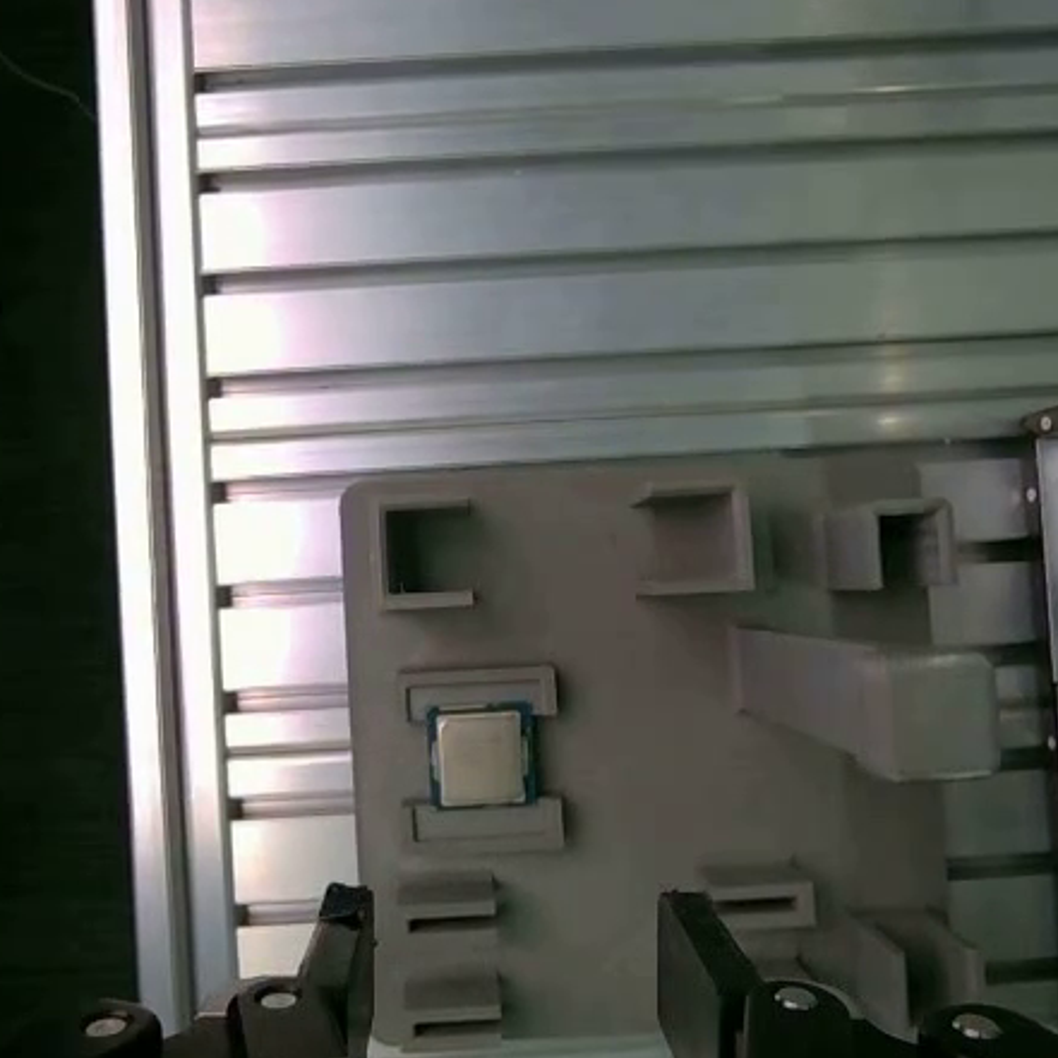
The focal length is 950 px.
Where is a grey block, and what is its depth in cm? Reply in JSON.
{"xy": [908, 708], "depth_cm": 21.4}
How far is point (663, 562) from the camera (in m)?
0.354
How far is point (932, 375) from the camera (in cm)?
36.4
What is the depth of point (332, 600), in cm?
36.0
